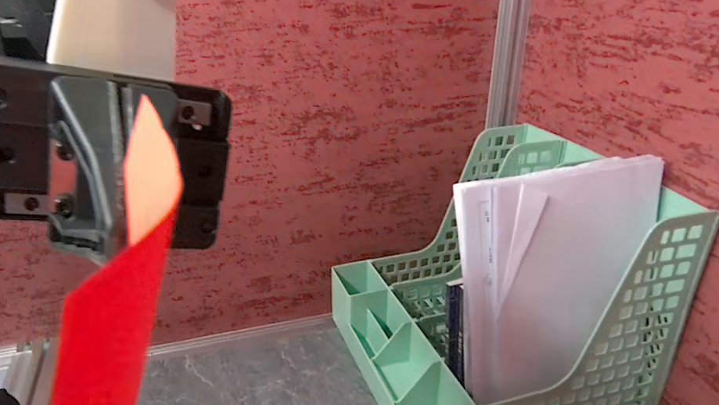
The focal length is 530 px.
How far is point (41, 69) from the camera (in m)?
0.198
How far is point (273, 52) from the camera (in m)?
0.759
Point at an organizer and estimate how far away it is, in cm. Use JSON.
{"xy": [660, 274], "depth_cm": 56.4}
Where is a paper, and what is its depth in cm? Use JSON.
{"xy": [556, 229], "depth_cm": 58.0}
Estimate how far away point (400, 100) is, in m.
0.835
